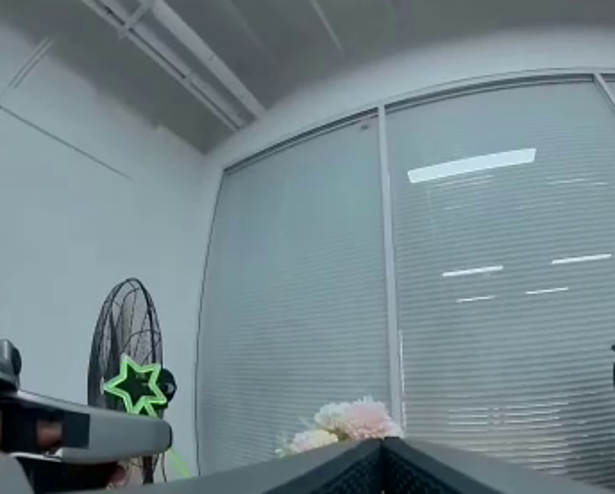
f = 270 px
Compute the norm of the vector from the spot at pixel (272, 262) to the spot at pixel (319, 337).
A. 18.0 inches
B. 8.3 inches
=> A
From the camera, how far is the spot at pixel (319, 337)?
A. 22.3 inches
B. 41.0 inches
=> B
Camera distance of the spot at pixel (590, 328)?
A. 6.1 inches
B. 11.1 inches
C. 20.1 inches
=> C
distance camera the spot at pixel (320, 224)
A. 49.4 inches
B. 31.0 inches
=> A
